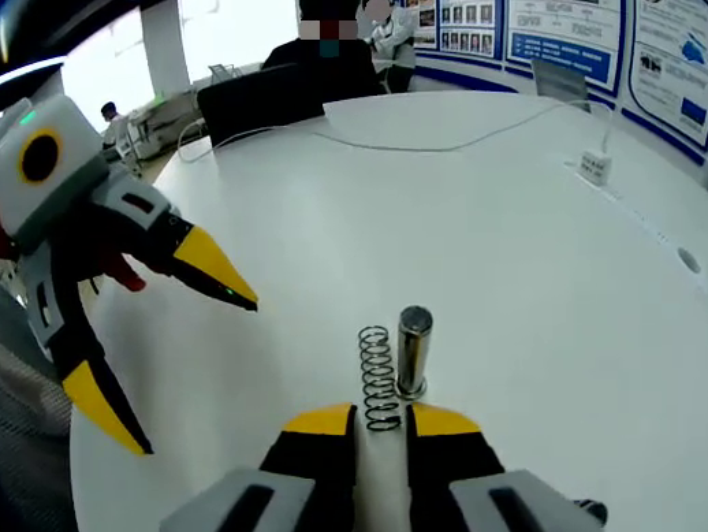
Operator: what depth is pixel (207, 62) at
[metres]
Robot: 2.98
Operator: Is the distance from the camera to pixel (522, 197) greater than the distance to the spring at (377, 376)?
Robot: Yes.
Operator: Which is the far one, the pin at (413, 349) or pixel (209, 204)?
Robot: pixel (209, 204)
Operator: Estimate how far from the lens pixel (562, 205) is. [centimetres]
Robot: 23
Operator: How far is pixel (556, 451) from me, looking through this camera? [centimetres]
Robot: 9
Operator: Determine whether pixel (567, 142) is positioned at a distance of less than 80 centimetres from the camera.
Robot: Yes.
